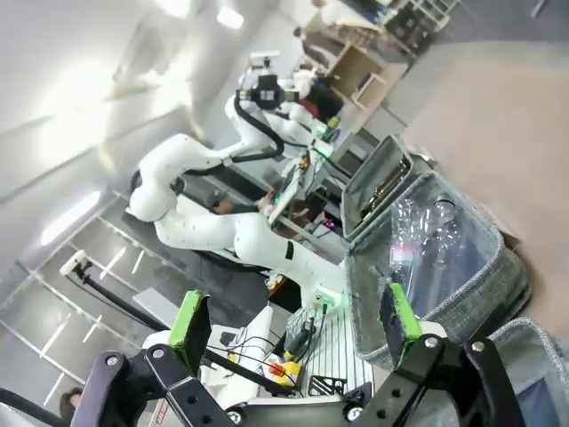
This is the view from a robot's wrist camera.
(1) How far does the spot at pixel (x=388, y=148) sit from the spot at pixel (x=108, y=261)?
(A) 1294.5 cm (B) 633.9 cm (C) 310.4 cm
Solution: (C) 310.4 cm
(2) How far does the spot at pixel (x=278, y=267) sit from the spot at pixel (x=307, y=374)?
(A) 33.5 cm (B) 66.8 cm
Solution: (A) 33.5 cm
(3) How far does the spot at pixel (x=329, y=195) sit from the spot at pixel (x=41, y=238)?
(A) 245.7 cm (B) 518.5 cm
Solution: (A) 245.7 cm
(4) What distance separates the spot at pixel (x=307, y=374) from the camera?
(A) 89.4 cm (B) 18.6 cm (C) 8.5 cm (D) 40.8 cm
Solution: (A) 89.4 cm
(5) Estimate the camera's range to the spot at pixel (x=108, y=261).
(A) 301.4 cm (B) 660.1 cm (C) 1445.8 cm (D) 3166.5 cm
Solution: (A) 301.4 cm
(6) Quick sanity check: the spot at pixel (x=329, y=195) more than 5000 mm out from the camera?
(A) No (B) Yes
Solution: (A) No
